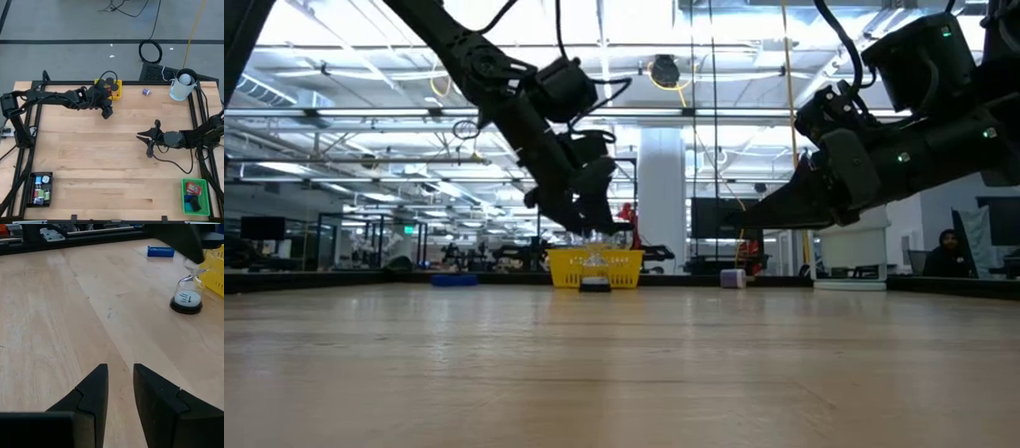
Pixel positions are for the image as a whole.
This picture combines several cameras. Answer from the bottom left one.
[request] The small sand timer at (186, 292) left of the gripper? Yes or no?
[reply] no
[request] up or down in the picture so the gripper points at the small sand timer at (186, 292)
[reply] up
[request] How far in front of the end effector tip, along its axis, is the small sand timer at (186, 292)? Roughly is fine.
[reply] about 189 mm
